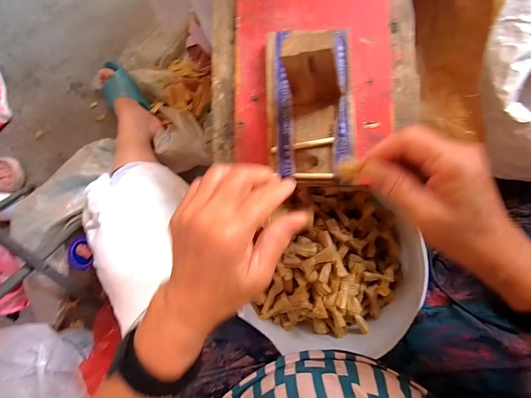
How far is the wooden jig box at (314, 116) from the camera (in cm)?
26.0
